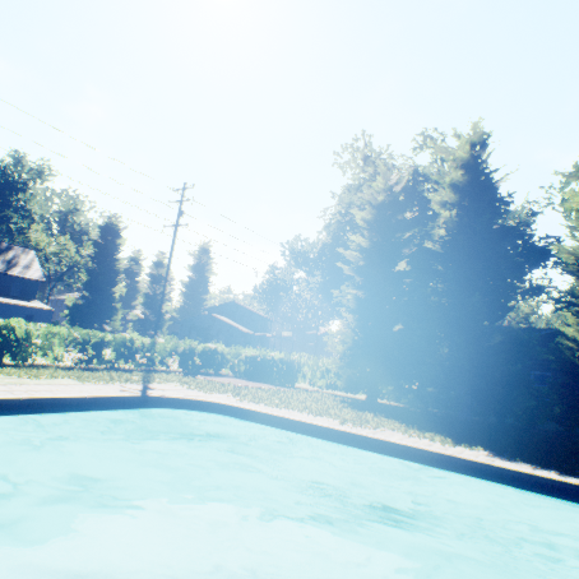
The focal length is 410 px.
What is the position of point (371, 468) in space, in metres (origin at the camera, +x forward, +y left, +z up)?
(11.28, -2.19, -4.70)

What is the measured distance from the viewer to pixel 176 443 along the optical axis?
1404cm

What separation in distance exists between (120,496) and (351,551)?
23.2 ft

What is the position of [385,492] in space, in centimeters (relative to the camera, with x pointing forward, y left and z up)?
(1099, -248, -517)

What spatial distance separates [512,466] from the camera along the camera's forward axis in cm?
982

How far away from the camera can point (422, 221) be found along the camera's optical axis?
37819 millimetres

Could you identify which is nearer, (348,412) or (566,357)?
(348,412)

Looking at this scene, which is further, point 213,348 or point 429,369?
point 213,348

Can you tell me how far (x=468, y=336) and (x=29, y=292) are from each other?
52.5m

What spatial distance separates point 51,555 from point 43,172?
66370 mm

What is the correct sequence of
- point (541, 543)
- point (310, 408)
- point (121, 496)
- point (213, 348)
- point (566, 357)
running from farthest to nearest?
point (213, 348) > point (566, 357) > point (310, 408) > point (121, 496) > point (541, 543)

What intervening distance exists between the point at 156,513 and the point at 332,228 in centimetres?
2787

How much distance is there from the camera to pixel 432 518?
1031 cm

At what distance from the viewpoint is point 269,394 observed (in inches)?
745

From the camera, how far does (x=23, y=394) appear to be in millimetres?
11067

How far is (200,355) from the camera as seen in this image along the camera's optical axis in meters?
26.3

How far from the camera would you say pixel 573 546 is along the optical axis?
8855 mm

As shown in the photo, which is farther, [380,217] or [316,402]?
[380,217]

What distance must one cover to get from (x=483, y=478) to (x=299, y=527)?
528 cm

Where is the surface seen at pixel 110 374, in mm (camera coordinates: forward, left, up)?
(18252, 7831, -3634)

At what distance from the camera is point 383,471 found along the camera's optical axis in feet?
36.5

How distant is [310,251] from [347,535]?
31.1 m

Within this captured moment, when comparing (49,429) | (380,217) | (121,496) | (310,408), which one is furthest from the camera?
(380,217)
